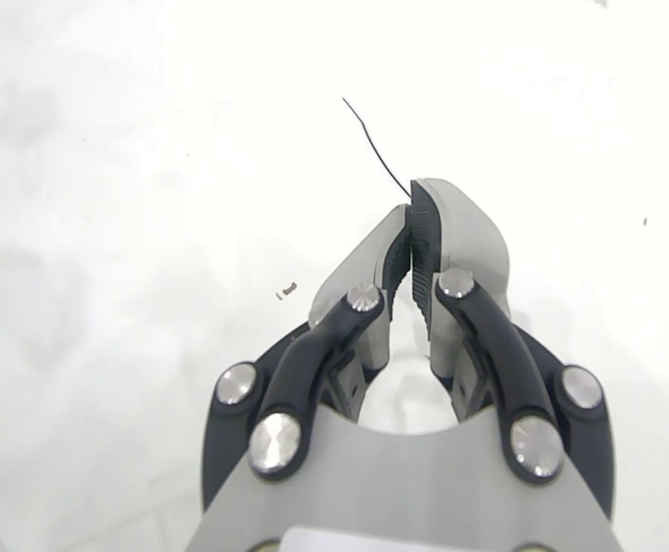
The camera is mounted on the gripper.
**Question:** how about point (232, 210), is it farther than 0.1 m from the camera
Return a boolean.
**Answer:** True

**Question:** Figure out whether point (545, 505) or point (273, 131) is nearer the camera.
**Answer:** Point (545, 505)

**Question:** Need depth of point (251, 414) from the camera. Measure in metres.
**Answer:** Approx. 0.080 m

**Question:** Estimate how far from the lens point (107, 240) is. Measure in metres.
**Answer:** Approx. 0.238 m

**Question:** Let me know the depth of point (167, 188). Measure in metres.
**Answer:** Approx. 0.220 m

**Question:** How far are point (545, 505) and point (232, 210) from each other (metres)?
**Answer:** Approx. 0.185 m

